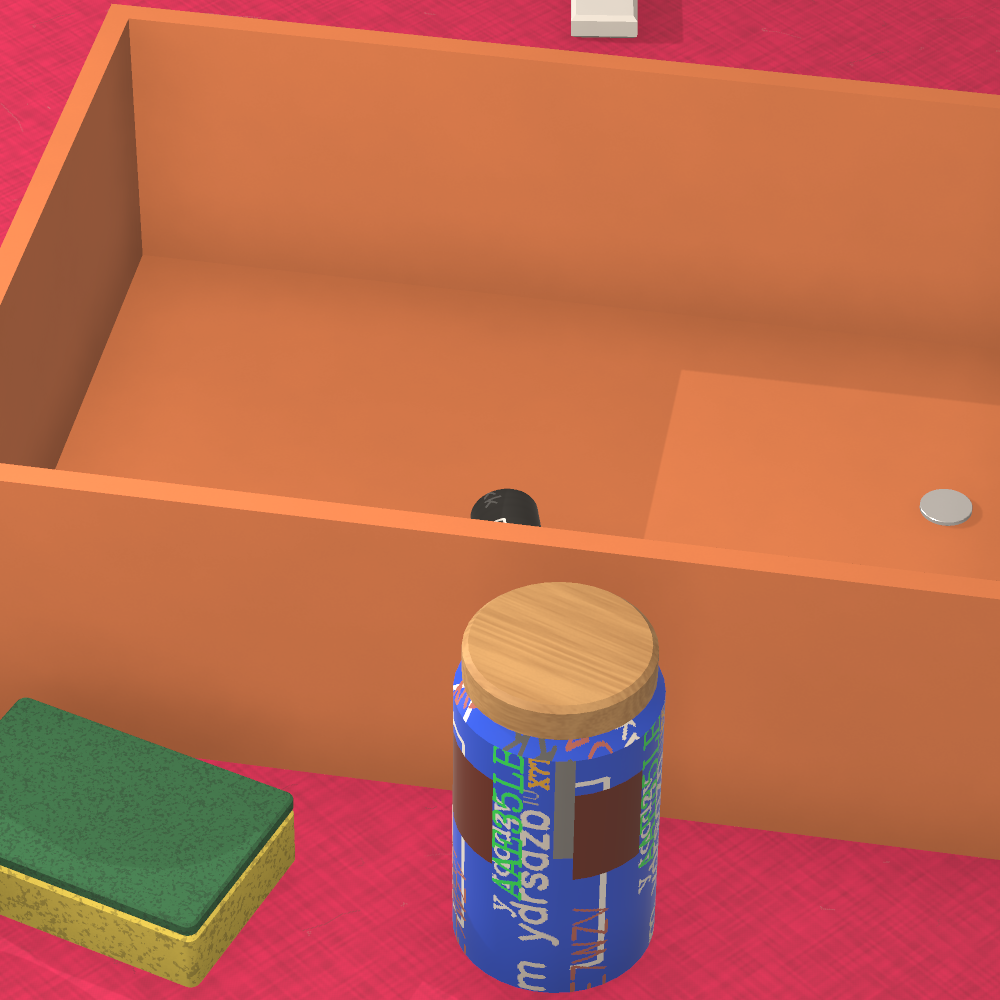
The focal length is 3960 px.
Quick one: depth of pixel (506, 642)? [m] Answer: 1.28 metres
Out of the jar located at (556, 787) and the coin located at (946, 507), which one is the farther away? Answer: the coin
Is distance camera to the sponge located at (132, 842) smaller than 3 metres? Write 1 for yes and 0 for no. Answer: 1
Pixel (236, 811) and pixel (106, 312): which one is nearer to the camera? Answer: pixel (236, 811)
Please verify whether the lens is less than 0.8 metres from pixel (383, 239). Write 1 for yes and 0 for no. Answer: 0
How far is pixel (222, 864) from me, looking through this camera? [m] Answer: 1.34 metres
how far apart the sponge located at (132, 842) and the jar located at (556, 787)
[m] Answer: 0.16 metres
